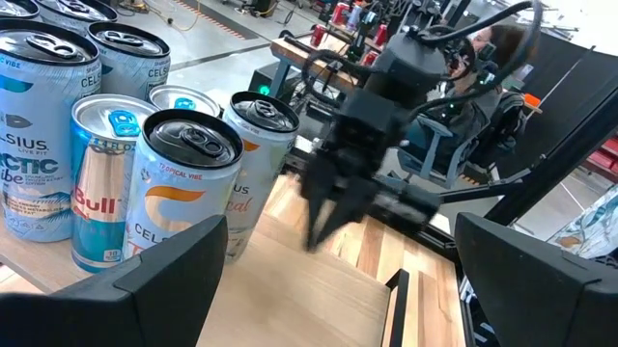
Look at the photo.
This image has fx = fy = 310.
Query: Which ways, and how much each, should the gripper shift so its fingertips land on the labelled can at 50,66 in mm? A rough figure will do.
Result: left by 153 mm, up by 54 mm and forward by 83 mm
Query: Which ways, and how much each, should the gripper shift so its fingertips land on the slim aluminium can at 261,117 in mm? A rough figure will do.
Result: left by 45 mm, up by 20 mm and forward by 121 mm
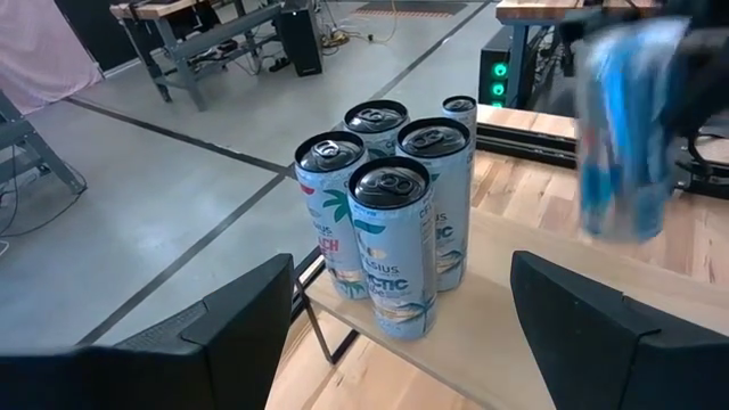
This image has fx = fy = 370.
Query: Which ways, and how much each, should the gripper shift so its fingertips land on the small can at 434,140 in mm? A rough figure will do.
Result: right by 37 mm, up by 11 mm and forward by 166 mm
